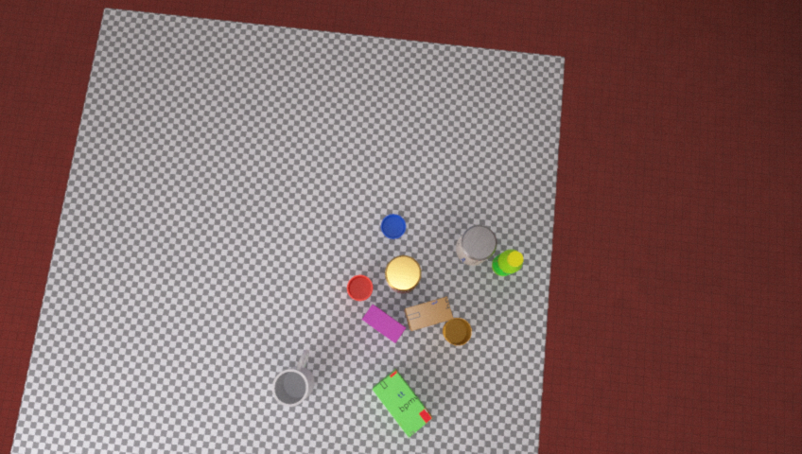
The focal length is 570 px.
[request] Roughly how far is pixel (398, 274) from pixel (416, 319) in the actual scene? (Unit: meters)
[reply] 0.123
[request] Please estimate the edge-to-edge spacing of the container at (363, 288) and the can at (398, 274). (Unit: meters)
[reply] 0.031
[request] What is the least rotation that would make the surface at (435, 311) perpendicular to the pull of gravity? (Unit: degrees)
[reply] 0
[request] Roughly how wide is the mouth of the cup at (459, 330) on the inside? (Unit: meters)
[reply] 0.054
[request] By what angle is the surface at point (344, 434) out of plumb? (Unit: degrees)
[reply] 90
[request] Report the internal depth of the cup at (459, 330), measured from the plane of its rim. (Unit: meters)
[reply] 0.066
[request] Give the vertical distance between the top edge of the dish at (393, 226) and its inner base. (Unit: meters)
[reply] 0.009
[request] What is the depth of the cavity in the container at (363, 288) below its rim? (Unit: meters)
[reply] 0.031
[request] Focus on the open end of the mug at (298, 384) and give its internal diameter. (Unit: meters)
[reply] 0.063
